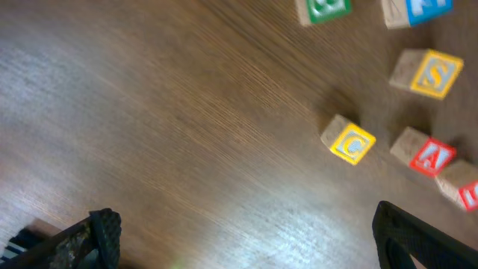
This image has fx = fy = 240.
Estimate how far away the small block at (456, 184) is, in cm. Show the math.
Physical size ≈ 4.2 cm
Edges: (456, 161), (456, 204)
Size in the image = 204 - 161 = 43 px
Depth = focal length · physical size / size in the image = 240 · 4.2 / 43 = 23.4 cm
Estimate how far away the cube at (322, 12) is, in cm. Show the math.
Physical size ≈ 4.1 cm
Edges: (297, 12), (349, 12)
Size in the image = 349 - 297 = 52 px
Depth = focal length · physical size / size in the image = 240 · 4.1 / 52 = 18.9 cm
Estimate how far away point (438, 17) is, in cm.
20.1
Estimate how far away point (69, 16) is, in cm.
20.6
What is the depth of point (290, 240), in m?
0.288
